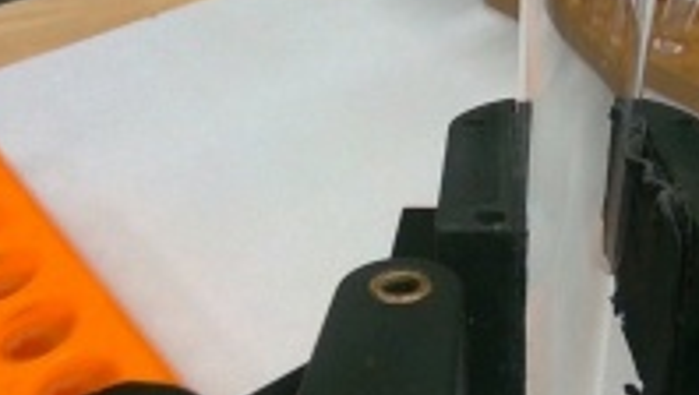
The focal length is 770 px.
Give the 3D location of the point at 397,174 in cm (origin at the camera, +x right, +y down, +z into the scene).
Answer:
(2.0, -0.9, 30.4)

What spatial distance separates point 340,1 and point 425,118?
0.111m

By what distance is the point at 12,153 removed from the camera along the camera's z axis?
1.067ft

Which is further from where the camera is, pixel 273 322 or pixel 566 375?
pixel 273 322

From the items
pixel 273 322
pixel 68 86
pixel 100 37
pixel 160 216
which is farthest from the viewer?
pixel 100 37

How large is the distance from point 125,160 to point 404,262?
0.261 metres

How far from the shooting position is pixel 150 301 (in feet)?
0.873

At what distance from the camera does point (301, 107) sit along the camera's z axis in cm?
33.9

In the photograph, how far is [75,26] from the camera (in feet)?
1.433

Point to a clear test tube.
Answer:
(573,156)

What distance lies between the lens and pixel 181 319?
0.259 meters

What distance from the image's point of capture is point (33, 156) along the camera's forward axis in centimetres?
32.3

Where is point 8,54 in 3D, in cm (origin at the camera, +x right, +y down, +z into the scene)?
(-16.7, -7.3, 41.7)

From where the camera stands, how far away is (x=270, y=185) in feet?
0.999

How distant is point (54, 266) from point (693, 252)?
179 mm

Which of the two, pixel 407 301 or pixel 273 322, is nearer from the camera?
pixel 407 301

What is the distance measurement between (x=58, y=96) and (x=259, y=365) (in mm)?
171

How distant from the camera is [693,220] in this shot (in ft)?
0.230
